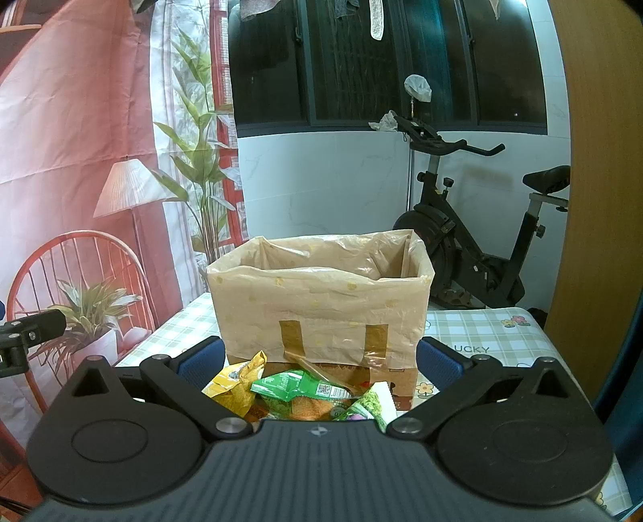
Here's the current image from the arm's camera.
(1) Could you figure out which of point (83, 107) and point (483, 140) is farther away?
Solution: point (483, 140)
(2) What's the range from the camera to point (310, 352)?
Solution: around 39.4 centimeters
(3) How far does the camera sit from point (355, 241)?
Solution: around 52.8 centimeters
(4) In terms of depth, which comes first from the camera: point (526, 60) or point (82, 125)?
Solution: point (82, 125)
